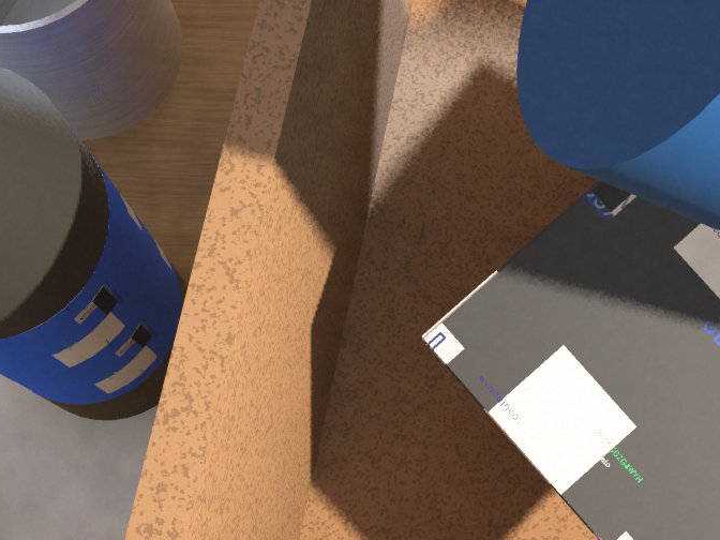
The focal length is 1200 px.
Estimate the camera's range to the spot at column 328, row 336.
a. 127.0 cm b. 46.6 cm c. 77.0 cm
b
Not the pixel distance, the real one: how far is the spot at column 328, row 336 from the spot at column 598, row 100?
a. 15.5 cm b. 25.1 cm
b
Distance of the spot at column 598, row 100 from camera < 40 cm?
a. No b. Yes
b
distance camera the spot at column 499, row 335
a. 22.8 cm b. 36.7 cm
b
